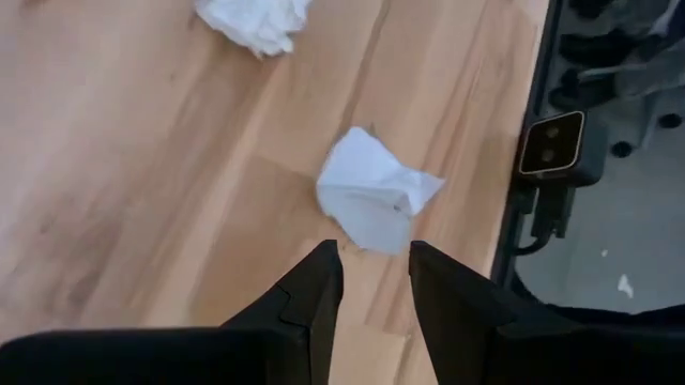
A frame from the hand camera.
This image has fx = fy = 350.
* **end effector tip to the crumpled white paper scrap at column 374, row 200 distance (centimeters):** 10
